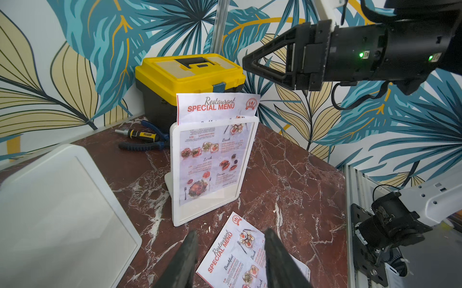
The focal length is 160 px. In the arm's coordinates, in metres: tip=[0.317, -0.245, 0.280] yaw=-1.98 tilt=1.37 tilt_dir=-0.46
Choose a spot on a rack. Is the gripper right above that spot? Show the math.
Rack: at (175, 180)
Spot straight below the gripper: below the picture
Gap right in the picture ≈ -0.058 m
Gap up in the picture ≈ 0.135 m
Picture right, in the arm's axes = (cos(yaw), sin(yaw)) = (cos(-1.98), sin(-1.98)) = (-0.398, -0.917)
Picture up, in the arm's axes = (-sin(yaw), cos(yaw)) = (0.917, -0.398)
Move = gap right × picture right + gap up × picture up = -0.058 × (-0.398, -0.917) + 0.135 × (0.917, -0.398) = (0.147, -0.001) m
Target = tip + move = (0.317, -0.245) + (0.147, -0.001) = (0.464, -0.246) m
Distance to move = √(0.147² + (-0.001)²) = 0.147 m
Lined up (within 0.02 m)? 0.147 ≥ 0.02, so no
